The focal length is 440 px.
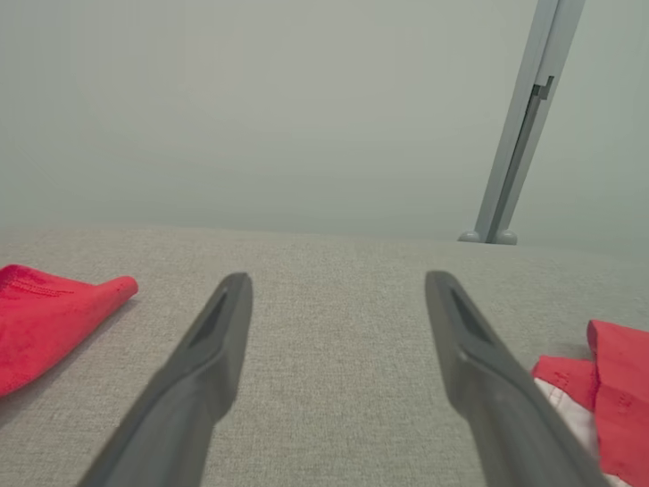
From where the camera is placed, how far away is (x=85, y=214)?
2.402 feet

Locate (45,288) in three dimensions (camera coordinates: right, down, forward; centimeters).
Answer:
(-20.3, 3.3, 32.6)

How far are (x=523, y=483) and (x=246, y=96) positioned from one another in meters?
0.66

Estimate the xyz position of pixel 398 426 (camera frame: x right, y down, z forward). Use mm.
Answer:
(40, 99, 233)

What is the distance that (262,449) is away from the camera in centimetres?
21.8

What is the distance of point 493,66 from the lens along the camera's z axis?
634 millimetres

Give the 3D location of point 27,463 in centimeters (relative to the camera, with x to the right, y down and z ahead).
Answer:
(-14.1, 10.4, 20.8)

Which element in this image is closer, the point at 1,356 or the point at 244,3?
the point at 1,356

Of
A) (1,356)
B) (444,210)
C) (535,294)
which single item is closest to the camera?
(1,356)

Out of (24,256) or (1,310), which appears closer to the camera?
(1,310)

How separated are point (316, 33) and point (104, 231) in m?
0.39

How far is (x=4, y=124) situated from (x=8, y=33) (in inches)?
5.14

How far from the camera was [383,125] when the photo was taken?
674mm

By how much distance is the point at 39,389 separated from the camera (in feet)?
0.81

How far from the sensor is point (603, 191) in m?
0.74

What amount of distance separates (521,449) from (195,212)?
0.72 m

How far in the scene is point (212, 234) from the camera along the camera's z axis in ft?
1.43

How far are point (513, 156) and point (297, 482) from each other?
65.9 cm

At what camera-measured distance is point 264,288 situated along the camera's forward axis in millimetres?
343

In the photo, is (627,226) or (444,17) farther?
(627,226)

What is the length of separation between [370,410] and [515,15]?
598 mm

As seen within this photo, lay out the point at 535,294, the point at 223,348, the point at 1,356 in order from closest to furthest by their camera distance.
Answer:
1. the point at 223,348
2. the point at 1,356
3. the point at 535,294

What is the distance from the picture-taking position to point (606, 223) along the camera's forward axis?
30.23 inches
